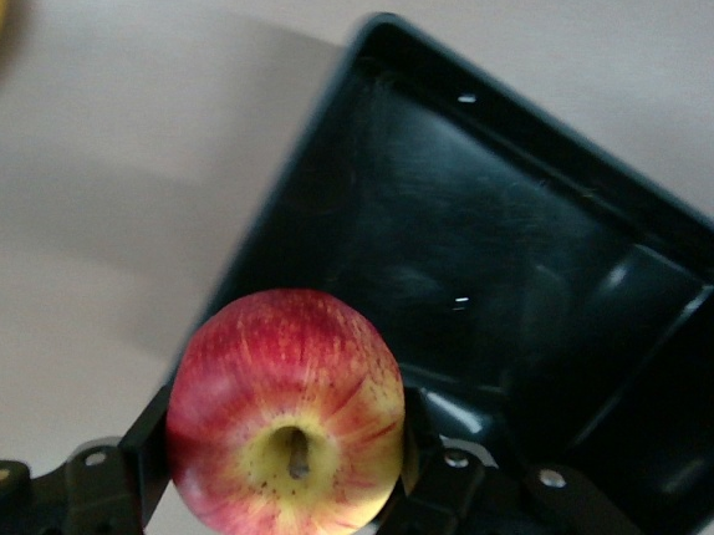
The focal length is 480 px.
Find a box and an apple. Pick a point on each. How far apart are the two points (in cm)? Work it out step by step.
Box: pixel (515, 248), depth: about 33.5 cm
Apple: pixel (284, 411), depth: about 12.0 cm
Difference in the image plane: about 15.0 cm
Depth difference = 33.5 - 12.0 = 21.5 cm
Distance = sqrt(difference in the image plane^2 + depth difference^2) = sqrt(15.0^2 + 21.5^2) = 26.2 cm
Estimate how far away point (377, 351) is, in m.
0.136
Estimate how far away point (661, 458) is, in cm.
32.4
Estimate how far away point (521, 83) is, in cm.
30.3
